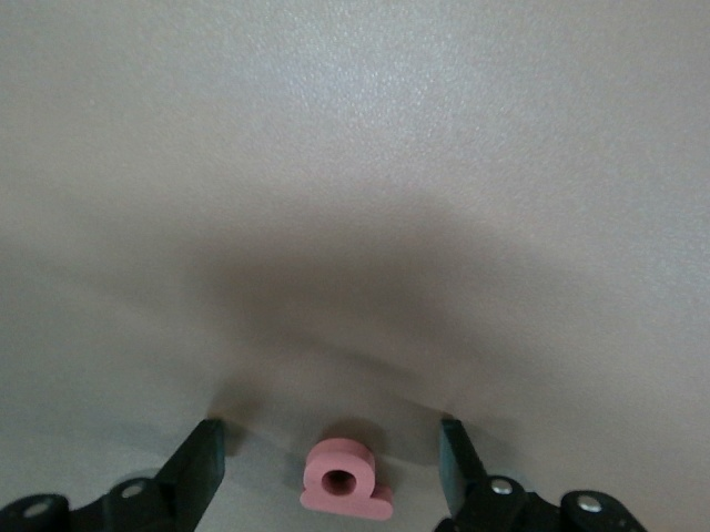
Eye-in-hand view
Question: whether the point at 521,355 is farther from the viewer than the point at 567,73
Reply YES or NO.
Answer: YES

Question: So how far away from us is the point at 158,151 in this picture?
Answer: 12.6 cm.

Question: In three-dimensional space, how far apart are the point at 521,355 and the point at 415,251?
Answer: They're about 5.0 cm apart.

